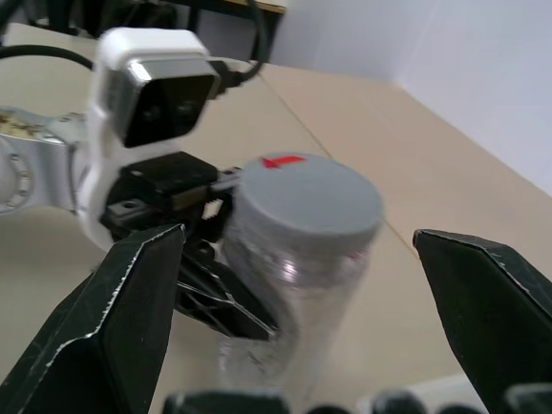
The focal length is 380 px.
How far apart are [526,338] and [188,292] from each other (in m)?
0.114

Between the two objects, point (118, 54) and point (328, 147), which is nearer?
point (118, 54)

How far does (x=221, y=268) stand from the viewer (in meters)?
0.146

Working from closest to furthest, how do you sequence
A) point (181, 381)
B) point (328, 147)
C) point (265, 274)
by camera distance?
point (265, 274), point (181, 381), point (328, 147)

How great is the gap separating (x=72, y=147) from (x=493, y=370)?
0.695 feet

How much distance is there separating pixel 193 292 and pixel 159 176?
56 mm

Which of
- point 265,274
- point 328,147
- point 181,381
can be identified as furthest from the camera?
point 328,147

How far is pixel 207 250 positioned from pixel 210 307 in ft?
0.116

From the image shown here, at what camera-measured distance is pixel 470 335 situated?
7.9cm

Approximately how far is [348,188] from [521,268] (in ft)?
0.217

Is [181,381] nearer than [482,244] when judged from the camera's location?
No

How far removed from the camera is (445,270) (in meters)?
0.087

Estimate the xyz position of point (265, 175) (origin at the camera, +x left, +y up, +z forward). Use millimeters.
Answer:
(3, 11, 131)

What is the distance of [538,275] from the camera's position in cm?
6.9

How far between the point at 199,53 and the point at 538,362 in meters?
0.154

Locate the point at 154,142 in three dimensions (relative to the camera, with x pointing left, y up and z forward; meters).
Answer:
(0.056, 0.030, 0.172)

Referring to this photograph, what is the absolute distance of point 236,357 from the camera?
0.168 metres

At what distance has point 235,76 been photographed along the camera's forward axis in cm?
19.8

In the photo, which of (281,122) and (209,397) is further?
(281,122)

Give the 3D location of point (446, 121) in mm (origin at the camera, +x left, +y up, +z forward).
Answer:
(-349, 175, 765)

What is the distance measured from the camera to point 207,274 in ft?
0.475

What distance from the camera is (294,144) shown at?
0.509 metres

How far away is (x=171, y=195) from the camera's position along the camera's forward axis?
0.161 metres
